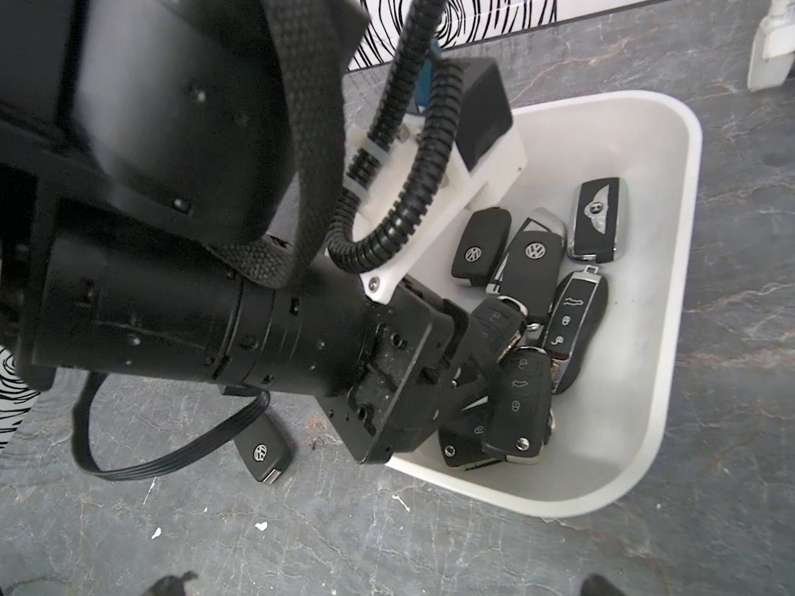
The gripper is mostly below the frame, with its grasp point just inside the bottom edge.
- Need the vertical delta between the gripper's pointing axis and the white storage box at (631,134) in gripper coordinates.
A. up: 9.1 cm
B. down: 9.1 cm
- A. up: 9.1 cm
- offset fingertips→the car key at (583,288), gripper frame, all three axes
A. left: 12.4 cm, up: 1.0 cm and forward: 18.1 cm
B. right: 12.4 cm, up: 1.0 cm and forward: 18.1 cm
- B. right: 12.4 cm, up: 1.0 cm and forward: 18.1 cm
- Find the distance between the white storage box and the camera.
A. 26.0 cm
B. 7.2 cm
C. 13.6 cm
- A. 26.0 cm
